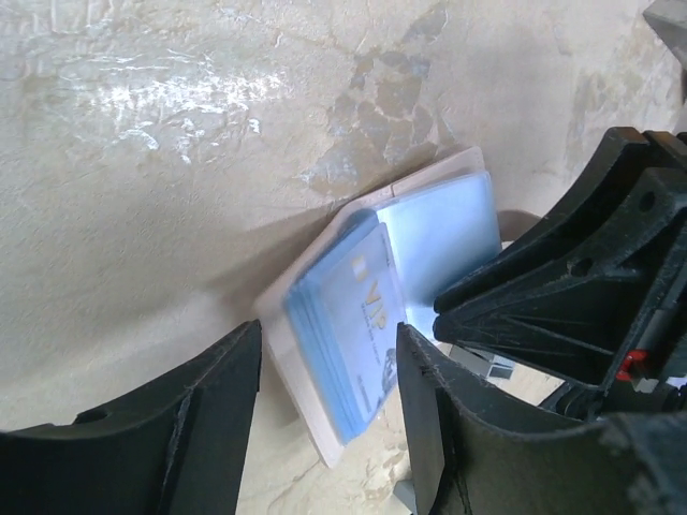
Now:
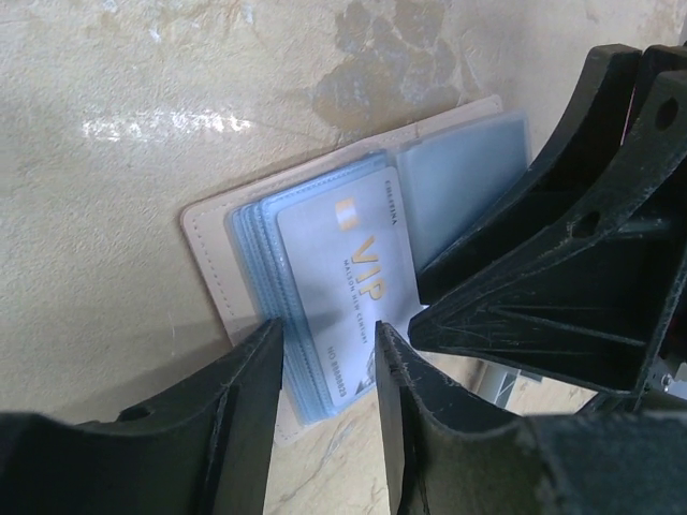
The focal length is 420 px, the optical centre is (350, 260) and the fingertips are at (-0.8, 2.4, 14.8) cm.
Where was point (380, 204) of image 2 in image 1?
[379, 253]
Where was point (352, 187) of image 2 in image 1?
[361, 246]
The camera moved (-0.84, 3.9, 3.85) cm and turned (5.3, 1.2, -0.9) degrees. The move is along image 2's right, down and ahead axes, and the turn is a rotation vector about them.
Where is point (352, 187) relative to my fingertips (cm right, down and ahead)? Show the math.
Same point in image 1: (361, 246)
Lens distortion: small
With the camera's turn undone = (361, 246) rotated by (-5.3, -1.2, 0.9) degrees = (352, 285)
Shift in y = 285 - 187 = 98 px
Pixels from centre = 285 - 260 = 25 px
Depth = (focal length * move down - pixels from centre * move ahead) / shift = (420 * 3.9 - 25 * 3.85) / 98 = (1638 - 96.25) / 98 = 1541.75 / 98 = 15.7 cm
Right of the camera = (x - centre x) * depth / focal length = (352 - 350) * 15.7 / 420 = 0.1 cm
Down from the camera = (y - centre y) * depth / focal length = (187 - 260) * 15.7 / 420 = -2.7 cm
From the fingertips = (right, down, depth) - fingertips = (0.1, -2.7, 15.7) - (-0.8, 2.4, 14.8) = (0.9, -5.1, 0.9) cm
Would the fingertips close on that exact spot? no
